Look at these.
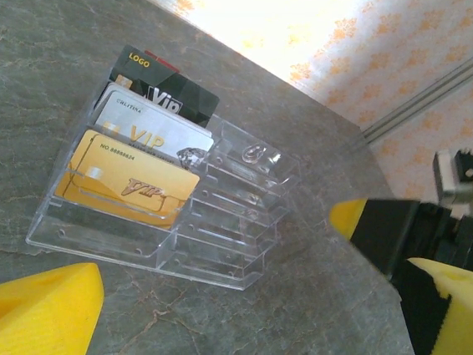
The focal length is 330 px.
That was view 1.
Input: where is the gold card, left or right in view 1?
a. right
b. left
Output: b
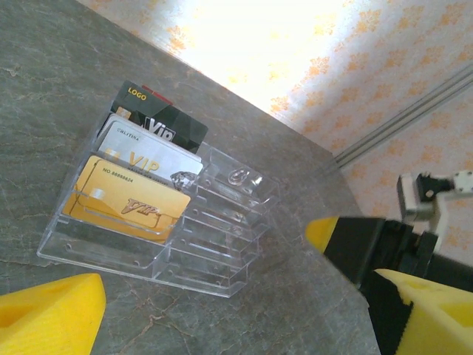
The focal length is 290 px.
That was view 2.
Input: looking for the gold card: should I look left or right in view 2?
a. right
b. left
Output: b
